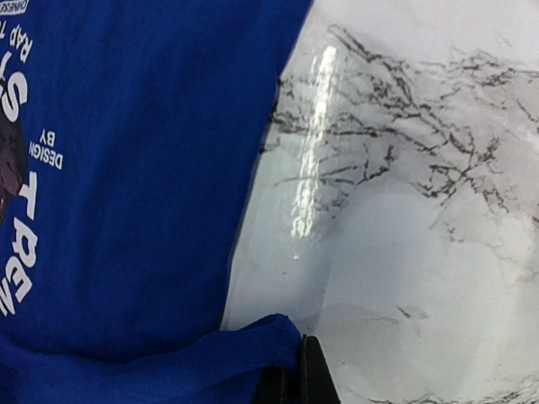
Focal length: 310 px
> How far should you strafe to line up with the blue cloth at column 137, row 89?
Best guess: 0.062 m left.
> What's the image-vertical offset of the blue cloth at column 137, row 89 from the gripper's line in the wrist camera?
Just 0.078 m up.
> the depth at the blue cloth at column 137, row 89?
0.117 m, roughly.
